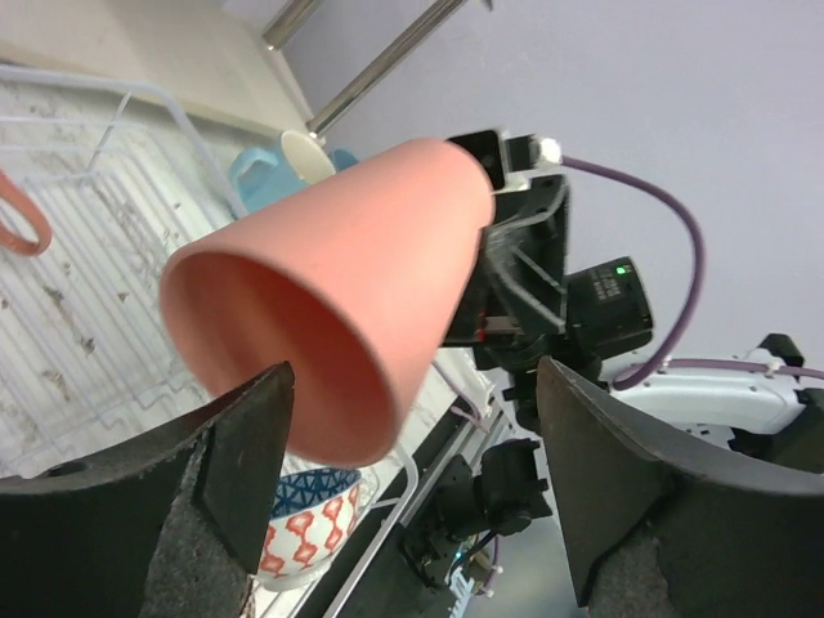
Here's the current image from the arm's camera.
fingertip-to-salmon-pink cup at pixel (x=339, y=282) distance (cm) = 3.7
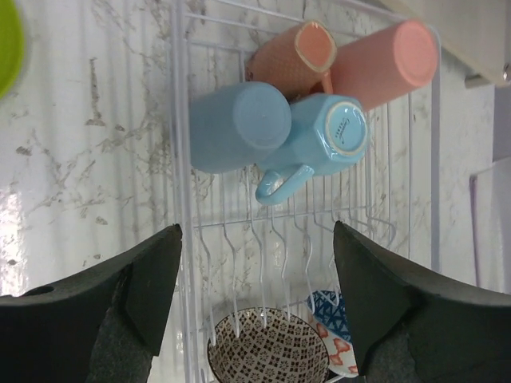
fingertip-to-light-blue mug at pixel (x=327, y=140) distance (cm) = 13.6
